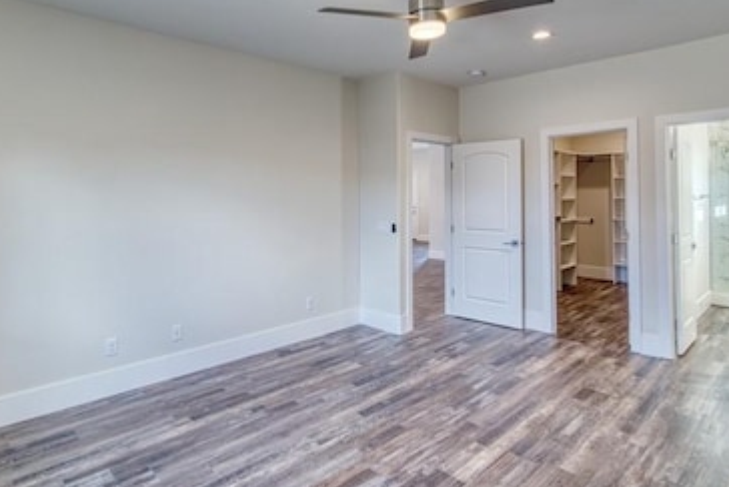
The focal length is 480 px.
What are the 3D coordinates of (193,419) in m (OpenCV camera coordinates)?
(-1.16, 1.15, 3.33)

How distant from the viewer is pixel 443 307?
642 centimetres

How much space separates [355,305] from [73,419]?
2.97 m

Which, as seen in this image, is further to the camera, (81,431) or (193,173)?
(193,173)

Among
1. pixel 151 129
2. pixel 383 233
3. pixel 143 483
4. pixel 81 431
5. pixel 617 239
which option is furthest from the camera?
pixel 617 239

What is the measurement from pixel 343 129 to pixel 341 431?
3.20 m

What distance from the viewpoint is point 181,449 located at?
9.70 ft

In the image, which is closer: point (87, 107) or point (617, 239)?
point (87, 107)

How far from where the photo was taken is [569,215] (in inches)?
301

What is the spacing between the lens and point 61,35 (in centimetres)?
315

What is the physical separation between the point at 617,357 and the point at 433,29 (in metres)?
3.50

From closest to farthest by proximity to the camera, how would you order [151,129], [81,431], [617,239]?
[81,431] → [151,129] → [617,239]

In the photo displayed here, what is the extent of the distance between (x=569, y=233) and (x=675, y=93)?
3.62 meters

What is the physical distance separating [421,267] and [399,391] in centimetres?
586

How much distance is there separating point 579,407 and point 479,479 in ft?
4.11

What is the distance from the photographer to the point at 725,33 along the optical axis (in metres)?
3.92

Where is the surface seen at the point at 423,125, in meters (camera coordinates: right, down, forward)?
(0.65, -1.35, 5.31)

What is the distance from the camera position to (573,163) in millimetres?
7651

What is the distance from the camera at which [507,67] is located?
4804 millimetres

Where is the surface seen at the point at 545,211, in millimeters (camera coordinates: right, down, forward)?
(1887, -378, 5180)

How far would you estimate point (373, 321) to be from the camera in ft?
17.9

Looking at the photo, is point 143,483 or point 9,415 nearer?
point 143,483

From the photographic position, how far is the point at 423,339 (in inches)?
200
